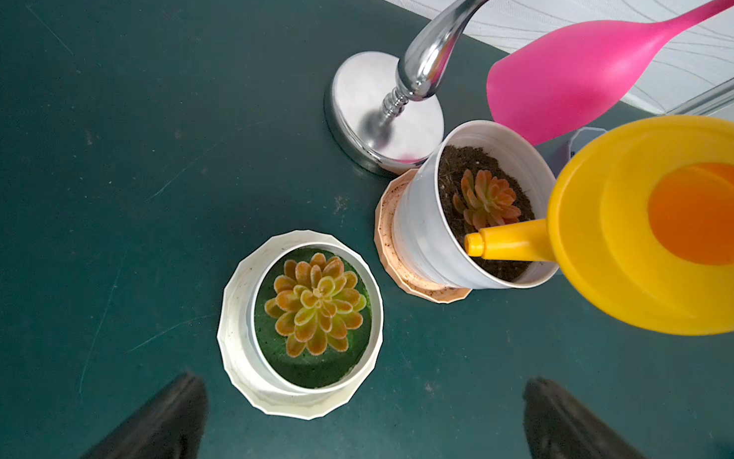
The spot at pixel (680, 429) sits 44.7 cm from the camera.
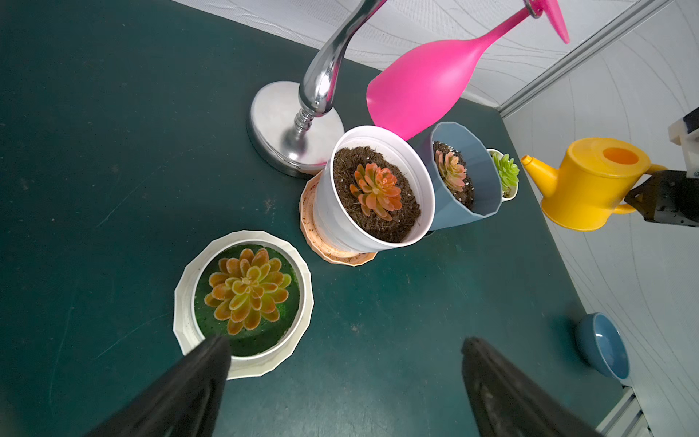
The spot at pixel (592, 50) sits 58.7 cm from the camera.
